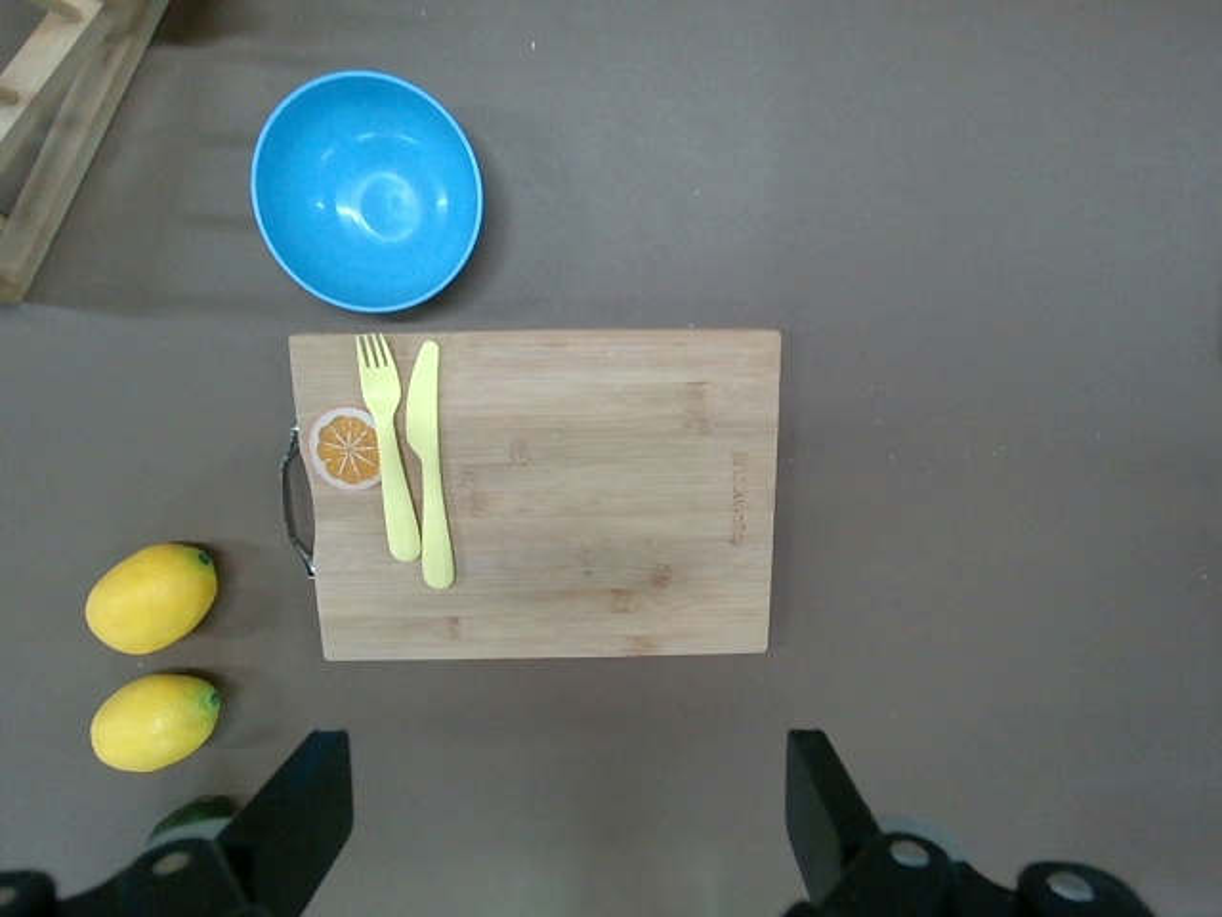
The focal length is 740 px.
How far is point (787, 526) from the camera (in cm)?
54.0
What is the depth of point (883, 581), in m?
0.553
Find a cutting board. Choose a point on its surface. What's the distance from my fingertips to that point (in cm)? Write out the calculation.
Where the fingertips would meet: at (570, 746), depth ≈ 16.4 cm
Cutting board: at (608, 457), depth ≈ 51.1 cm
Forward = object depth − fingertip depth = 51.1 − 16.4 = 34.7 cm
Right of the fingertips ≈ 0.4 cm
Down from the fingertips ≈ -6.9 cm
Total distance = √(forward² + right² + down²) = √(34.7² + 0.4² + (-6.9)²) = 35.4 cm
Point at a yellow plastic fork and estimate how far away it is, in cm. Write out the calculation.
Position in the image: (379, 373)
Edge pixels: (373, 335), (405, 560)
Span in the image = √((405 − 373)² + (560 − 335)²) = 227 px
Actual span ≈ 15.6 cm
Depth = focal length × actual span / span in the image = 740 × 15.6 / 227 = 50.9 cm
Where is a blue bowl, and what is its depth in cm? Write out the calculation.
Position in the image: (367, 190)
Edge pixels: (286, 271), (445, 111)
Span in the image = √((445 − 286)² + (271 − 111)²) = 226 px
Actual span ≈ 13.3 cm
Depth = focal length × actual span / span in the image = 740 × 13.3 / 226 = 43.5 cm
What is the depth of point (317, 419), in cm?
49.7
